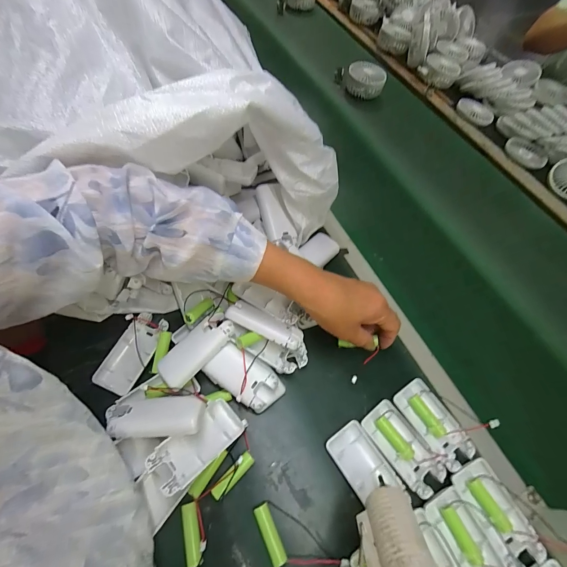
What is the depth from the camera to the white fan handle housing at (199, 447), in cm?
31.2
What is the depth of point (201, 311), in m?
0.373
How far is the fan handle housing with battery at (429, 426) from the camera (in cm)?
35.6
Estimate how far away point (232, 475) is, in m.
0.310
